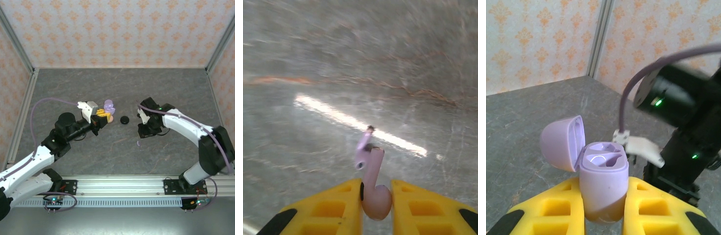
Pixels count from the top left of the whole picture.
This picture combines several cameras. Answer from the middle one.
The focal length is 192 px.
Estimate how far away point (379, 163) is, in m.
0.09
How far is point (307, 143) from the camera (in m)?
0.17
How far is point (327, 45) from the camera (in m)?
0.14
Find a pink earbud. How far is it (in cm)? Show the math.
Pixel: (376, 200)
Endpoints: (376, 219), (378, 147)
Apparent size = √((378 - 376)² + (219 - 147)²) = 72 px
Actual size ≈ 3.1 cm
Depth = focal length × actual size / apparent size = 192 × 3.1 / 72 = 8.3 cm
